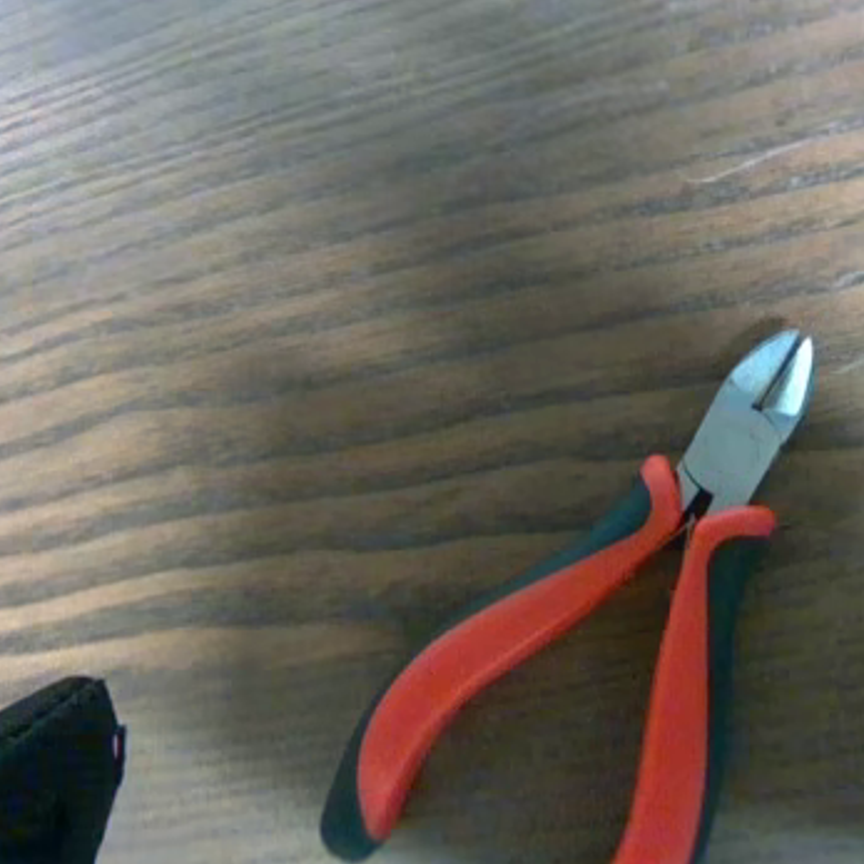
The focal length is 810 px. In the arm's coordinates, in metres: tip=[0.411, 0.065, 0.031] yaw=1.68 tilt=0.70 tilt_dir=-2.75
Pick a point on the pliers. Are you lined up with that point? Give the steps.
Pliers: at (690, 501)
Where the gripper would land if it went straight down: (567, 696)
Gap right in the picture ≈ 0.022 m
Gap up in the picture ≈ 0.032 m
Picture right, in the arm's axes = (cos(yaw), sin(yaw)) = (cos(1.68), sin(1.68)) = (-0.109, 0.994)
Picture up, in the arm's axes = (-sin(yaw), cos(yaw)) = (-0.994, -0.109)
Move = gap right × picture right + gap up × picture up = 0.022 × (-0.109, 0.994) + 0.032 × (-0.994, -0.109) = (-0.034, 0.018) m
Goal = tip + move = (0.411, 0.065) + (-0.034, 0.018) = (0.377, 0.083) m
Distance to move = √((-0.034)² + 0.018²) = 0.038 m
Lined up (within 0.02 m)? 0.038 ≥ 0.02, so no
